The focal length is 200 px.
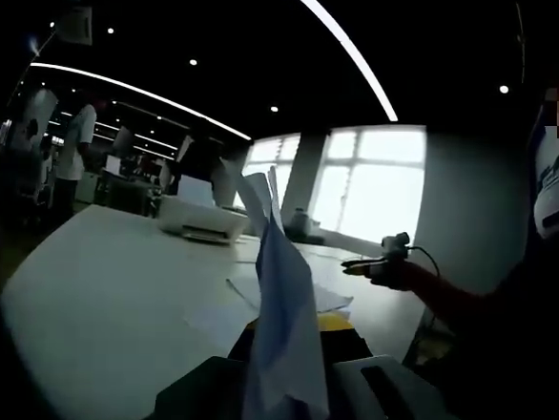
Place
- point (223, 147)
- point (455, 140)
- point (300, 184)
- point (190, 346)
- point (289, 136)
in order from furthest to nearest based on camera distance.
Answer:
point (223, 147), point (289, 136), point (300, 184), point (455, 140), point (190, 346)

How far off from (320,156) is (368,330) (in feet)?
11.029

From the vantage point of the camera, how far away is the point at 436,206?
195.5cm

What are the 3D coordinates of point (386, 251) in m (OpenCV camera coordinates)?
(0.289, 0.111, 0.480)

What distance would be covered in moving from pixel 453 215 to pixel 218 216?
2531mm

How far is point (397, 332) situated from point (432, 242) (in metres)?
2.259

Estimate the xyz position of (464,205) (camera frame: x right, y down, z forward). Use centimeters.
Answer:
(222.8, -8.2, 167.2)

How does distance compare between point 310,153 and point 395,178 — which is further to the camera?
point 310,153

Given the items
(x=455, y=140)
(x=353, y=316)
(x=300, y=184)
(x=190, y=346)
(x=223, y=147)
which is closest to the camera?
(x=190, y=346)

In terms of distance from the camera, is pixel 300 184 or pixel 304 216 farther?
pixel 300 184

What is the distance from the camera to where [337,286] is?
0.640 metres

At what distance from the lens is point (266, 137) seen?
4.671m

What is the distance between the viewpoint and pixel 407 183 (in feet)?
7.583

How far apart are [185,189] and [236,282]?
2.548 feet

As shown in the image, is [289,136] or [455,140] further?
[289,136]

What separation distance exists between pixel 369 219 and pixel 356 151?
3.750 ft

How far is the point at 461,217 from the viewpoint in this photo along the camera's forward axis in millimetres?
1682

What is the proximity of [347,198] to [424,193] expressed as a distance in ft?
3.829

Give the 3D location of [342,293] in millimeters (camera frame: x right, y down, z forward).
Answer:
(198, 263, 574)

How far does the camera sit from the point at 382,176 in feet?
8.548

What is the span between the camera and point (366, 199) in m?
2.713

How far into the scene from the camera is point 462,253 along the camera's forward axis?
1585mm

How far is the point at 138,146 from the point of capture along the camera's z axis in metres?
4.923
